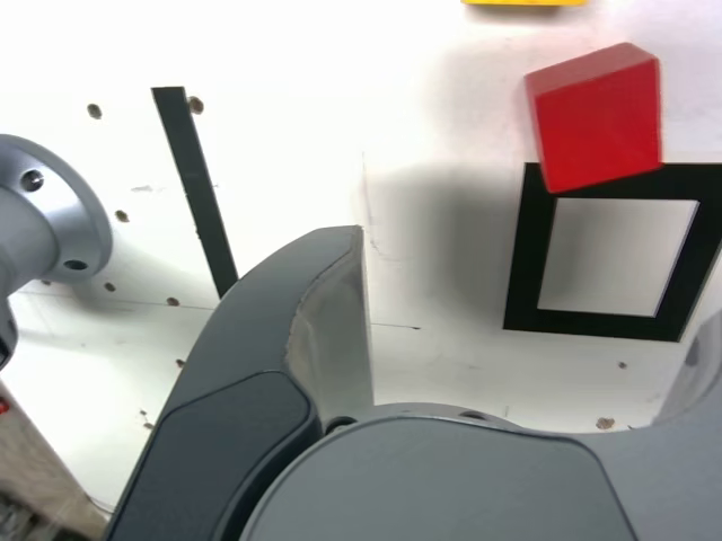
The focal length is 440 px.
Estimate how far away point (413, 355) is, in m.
0.299
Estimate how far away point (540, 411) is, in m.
0.303
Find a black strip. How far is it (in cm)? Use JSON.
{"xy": [172, 102], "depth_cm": 23.2}
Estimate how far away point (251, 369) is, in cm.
7.6
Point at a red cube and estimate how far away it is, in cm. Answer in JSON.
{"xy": [595, 102], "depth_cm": 15.6}
